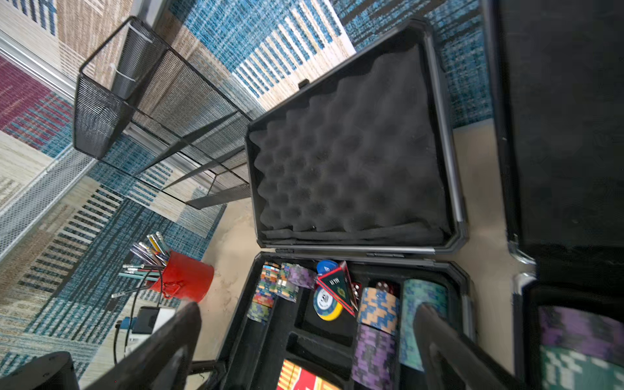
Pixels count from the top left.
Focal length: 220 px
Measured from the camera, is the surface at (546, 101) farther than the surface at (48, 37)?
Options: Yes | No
No
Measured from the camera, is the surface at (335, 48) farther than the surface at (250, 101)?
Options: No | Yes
No
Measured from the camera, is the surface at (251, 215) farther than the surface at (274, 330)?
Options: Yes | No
Yes
